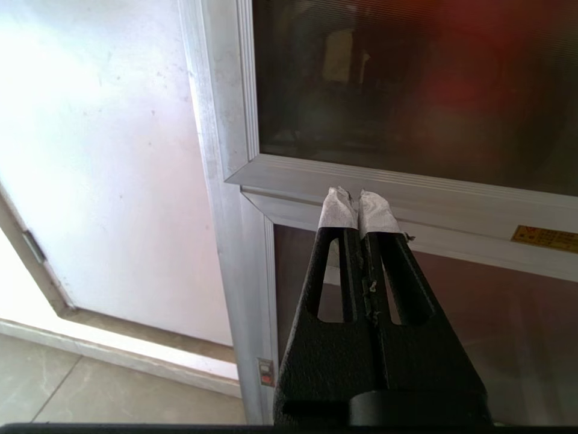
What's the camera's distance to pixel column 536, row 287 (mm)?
340

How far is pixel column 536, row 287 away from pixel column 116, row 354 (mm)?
1146

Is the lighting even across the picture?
No, the left side is very bright and washed out, while the right side is much darker.

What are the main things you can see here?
Black gripper fingers with pale tips, metal-framed dark panels, a white panel, a tiled floor, a yellowish label

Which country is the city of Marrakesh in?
Marrakesh is in Morocco.

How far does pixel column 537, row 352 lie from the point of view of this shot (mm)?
395

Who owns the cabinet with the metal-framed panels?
I can't tell from the photo who owns it.

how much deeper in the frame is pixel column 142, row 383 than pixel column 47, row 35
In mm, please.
568

